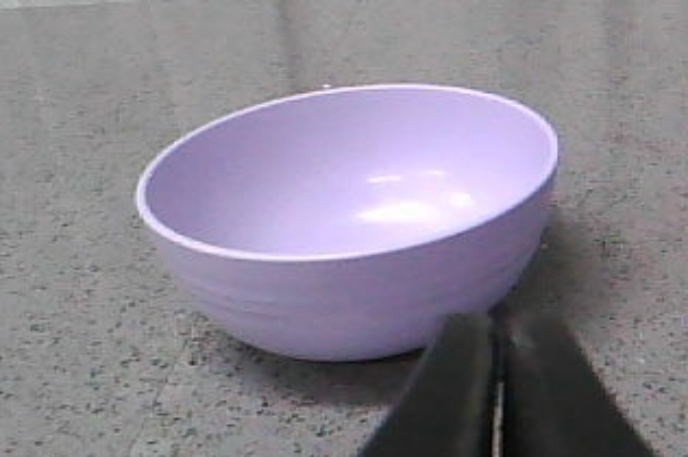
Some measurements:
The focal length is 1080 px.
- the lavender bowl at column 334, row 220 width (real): 11.1 cm.
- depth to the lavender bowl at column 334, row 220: 39.0 cm.
